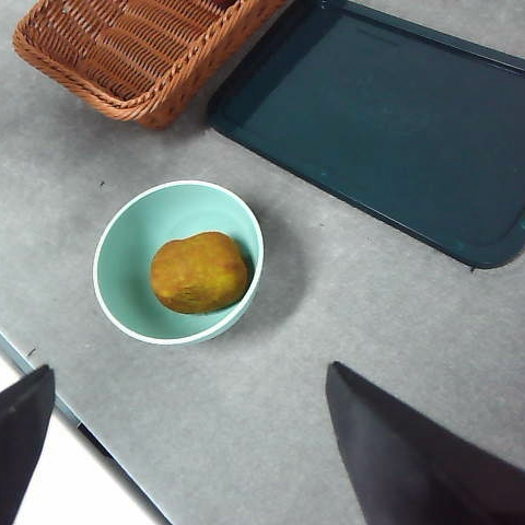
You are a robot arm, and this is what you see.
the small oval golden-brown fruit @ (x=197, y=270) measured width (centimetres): 6.8
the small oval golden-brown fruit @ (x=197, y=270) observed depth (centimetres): 33.4
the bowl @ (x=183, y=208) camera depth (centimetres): 37.3
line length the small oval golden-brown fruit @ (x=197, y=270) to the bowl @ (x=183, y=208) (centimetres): 6.1
